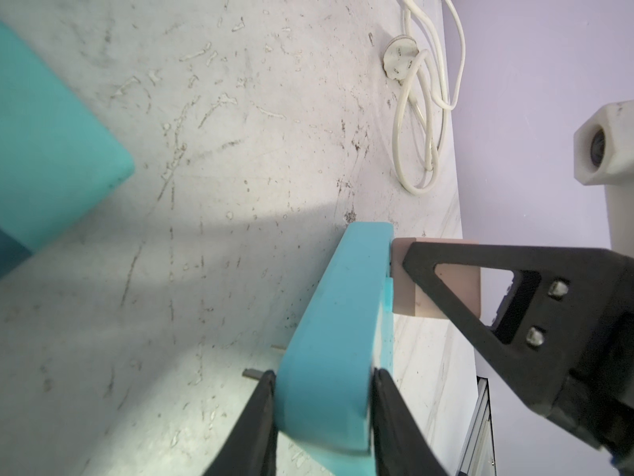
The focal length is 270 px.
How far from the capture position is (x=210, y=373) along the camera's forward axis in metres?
0.117

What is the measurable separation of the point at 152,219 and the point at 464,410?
0.496 meters

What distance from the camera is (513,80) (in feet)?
1.468

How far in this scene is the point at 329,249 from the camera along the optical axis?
18.3cm

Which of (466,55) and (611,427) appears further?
(466,55)

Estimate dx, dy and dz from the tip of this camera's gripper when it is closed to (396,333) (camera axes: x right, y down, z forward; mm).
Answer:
(73, 34, 157)

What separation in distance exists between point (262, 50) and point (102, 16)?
0.074 m

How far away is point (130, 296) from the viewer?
0.098 m

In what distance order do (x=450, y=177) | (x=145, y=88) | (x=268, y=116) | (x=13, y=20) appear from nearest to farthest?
(x=13, y=20), (x=145, y=88), (x=268, y=116), (x=450, y=177)

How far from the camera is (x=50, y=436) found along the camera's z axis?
8.1 cm

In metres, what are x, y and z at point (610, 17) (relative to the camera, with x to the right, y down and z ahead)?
(0.435, -0.305, 0.373)

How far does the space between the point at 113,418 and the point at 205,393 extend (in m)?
0.032

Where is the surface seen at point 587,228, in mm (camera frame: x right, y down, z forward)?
(441, -15, 416)

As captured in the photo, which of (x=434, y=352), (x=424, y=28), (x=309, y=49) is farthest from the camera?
(x=424, y=28)

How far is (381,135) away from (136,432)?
25.3 centimetres

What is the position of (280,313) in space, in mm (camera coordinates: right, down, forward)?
(-20, 39, 147)

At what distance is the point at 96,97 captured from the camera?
0.093 m

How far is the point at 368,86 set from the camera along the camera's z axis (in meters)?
0.237

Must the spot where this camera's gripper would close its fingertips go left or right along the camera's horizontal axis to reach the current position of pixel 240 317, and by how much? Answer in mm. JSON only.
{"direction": "left", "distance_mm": 39}

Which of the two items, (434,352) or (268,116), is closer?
(268,116)

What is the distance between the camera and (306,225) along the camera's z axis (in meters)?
0.168

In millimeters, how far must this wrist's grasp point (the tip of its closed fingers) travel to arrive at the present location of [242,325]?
53

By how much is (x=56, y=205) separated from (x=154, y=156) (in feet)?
0.150

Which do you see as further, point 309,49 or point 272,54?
point 309,49

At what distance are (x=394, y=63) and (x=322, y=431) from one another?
0.285 meters

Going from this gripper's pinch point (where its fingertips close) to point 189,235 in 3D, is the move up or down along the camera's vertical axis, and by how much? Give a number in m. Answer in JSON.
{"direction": "up", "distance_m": 0.051}

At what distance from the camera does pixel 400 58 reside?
251 millimetres
